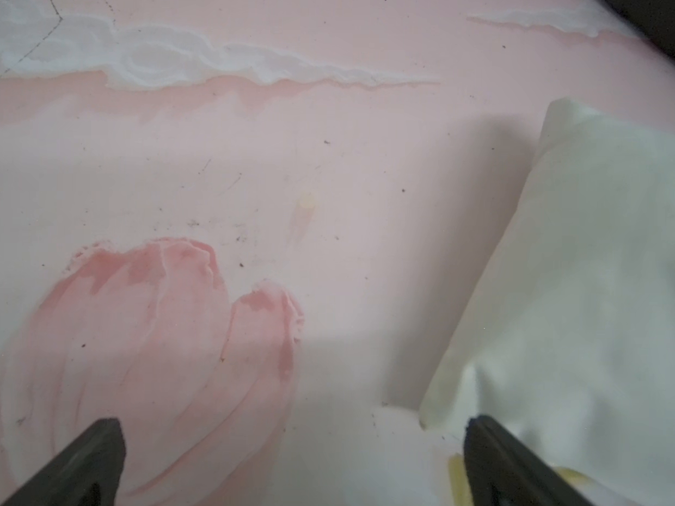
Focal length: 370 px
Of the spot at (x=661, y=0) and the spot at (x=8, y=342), the spot at (x=661, y=0) is higher.
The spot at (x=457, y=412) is 0.020 metres above the floor.
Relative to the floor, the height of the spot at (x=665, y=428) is 0.041 metres.
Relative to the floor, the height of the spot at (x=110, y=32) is 0.000 metres.
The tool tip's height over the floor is 0.046 metres.
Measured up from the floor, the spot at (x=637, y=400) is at 0.043 metres.
